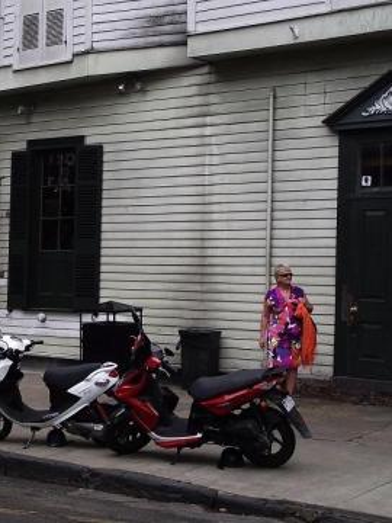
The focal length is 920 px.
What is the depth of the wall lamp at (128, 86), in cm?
1325.0
